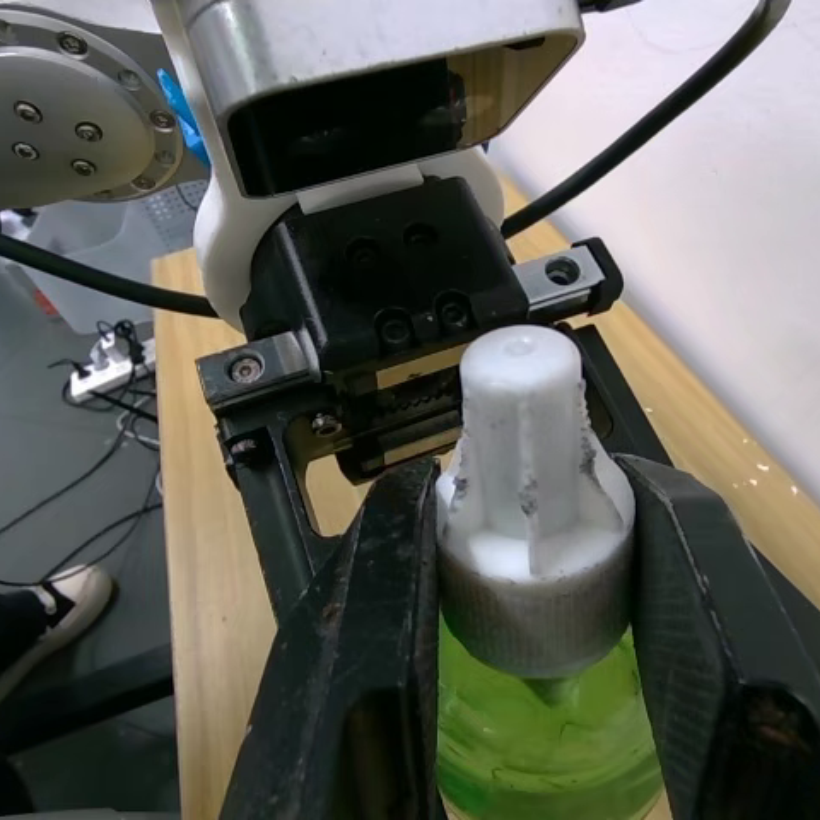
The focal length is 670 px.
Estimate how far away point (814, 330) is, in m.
0.347
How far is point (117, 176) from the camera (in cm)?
18.7
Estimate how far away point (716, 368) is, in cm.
43.3
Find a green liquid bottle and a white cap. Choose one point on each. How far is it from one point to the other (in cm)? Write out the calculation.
Green liquid bottle: at (559, 750), depth ≈ 9.7 cm
White cap: at (535, 503), depth ≈ 7.6 cm
Difference across the image ≈ 3.9 cm
Depth difference = 9.7 − 7.6 = 2.1 cm
Straight-line distance = √(difference across the image² + depth difference²) = √(3.9² + 2.1²) = 4.4 cm
